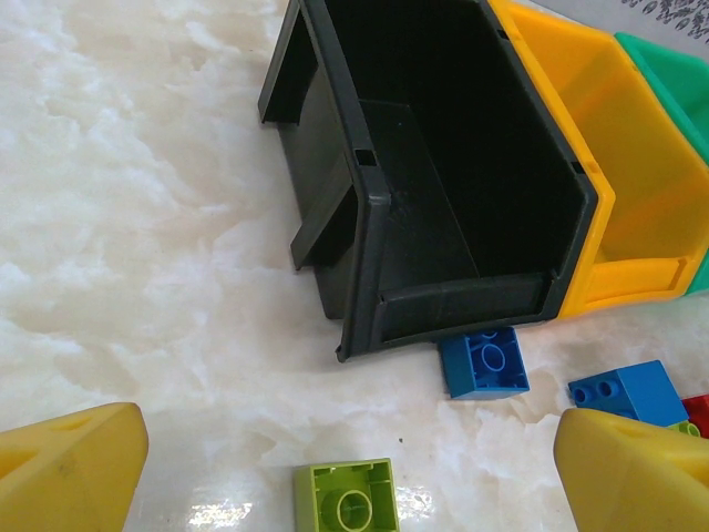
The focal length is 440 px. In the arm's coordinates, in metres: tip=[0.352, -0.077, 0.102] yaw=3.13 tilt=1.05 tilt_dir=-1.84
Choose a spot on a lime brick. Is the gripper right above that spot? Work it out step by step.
Lime brick: pixel (350, 503)
Spot straight below the gripper: (252, 471)
Gap right in the image ≈ 0.033 m
Gap up in the image ≈ -0.010 m
Image right, in the arm's axes = (cos(yaw), sin(yaw)) = (cos(3.13), sin(3.13)) = (-1.000, 0.012)
Image up, in the arm's axes = (-sin(yaw), cos(yaw)) = (-0.012, -1.000)
Move = gap right × image right + gap up × image up = 0.033 × (-1.000, 0.012) + (-0.010) × (-0.012, -1.000) = (-0.033, 0.010) m
Target = tip + move = (0.352, -0.077) + (-0.033, 0.010) = (0.319, -0.067) m
Distance to move = √((-0.033)² + 0.010²) = 0.034 m
Lined up (within 0.02 m)? 0.034 ≥ 0.02, so no
